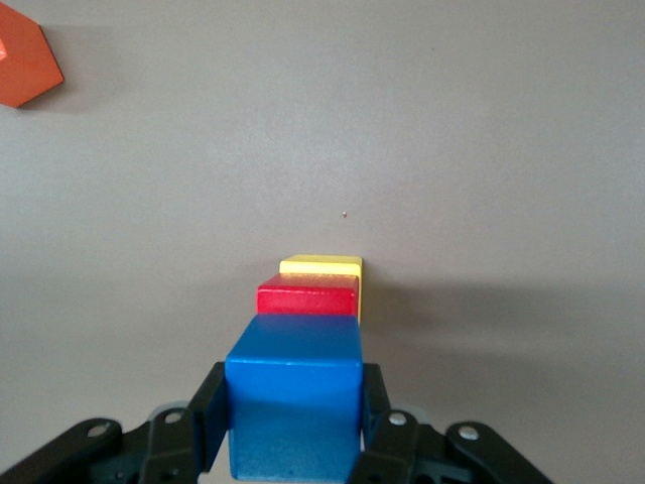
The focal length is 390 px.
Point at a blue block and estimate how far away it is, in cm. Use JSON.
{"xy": [294, 365], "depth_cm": 13.6}
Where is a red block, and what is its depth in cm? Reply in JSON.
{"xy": [287, 292], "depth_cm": 18.9}
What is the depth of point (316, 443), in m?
0.138
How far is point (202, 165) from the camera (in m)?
0.288
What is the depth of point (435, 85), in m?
0.266
